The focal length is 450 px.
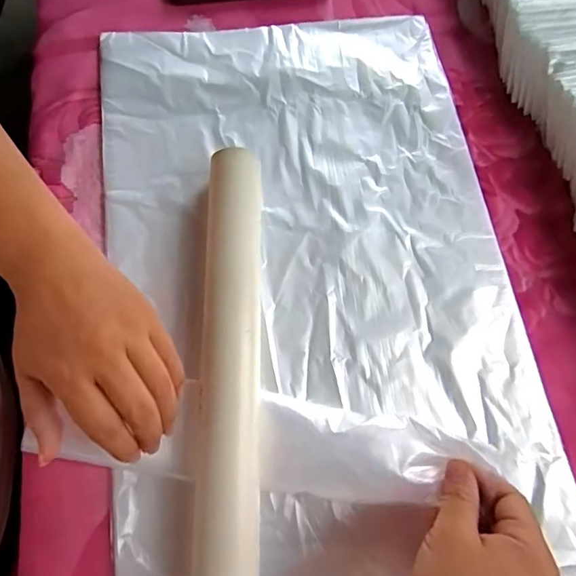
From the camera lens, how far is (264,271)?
1.139 feet

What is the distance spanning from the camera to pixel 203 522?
30.1cm

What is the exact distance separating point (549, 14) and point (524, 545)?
15.86 inches

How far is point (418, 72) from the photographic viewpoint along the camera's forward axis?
0.409 metres

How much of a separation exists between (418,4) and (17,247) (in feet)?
1.441

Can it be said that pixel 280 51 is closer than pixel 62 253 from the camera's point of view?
No

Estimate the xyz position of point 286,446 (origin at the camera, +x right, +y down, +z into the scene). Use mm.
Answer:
(-3, 101, 313)

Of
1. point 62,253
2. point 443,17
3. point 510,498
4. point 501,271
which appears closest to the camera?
point 62,253

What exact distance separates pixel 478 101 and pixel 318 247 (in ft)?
0.690

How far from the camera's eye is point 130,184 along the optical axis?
34.6cm

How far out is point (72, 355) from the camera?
0.758ft

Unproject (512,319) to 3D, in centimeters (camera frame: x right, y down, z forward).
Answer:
(16.7, 2.0, 36.7)

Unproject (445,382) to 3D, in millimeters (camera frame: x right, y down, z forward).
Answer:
(111, 65, 351)

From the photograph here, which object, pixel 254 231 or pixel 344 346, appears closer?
pixel 254 231

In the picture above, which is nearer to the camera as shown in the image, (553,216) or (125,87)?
(125,87)

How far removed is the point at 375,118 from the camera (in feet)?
1.298

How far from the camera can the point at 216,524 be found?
0.299 metres

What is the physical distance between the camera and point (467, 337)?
14.14 inches

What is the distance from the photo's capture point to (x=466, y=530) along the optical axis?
0.275 meters

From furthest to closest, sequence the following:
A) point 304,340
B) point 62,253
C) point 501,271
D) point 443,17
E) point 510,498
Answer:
point 443,17 → point 501,271 → point 304,340 → point 510,498 → point 62,253

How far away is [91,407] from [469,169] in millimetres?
343

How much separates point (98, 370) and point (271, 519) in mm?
158

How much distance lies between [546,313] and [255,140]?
26.9cm
